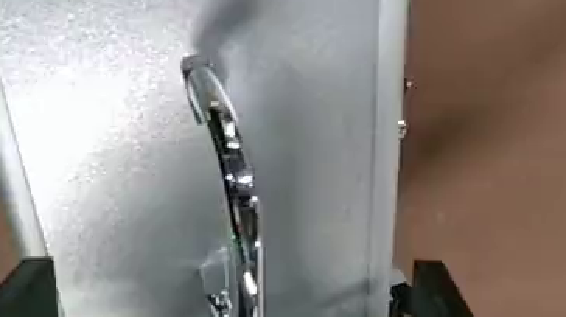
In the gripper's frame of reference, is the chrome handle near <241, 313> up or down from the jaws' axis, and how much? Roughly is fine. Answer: down by 3 cm
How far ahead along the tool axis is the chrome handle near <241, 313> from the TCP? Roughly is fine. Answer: 4 cm
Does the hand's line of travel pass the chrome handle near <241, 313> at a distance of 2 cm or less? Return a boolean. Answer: false
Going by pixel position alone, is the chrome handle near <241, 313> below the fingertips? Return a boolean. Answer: true
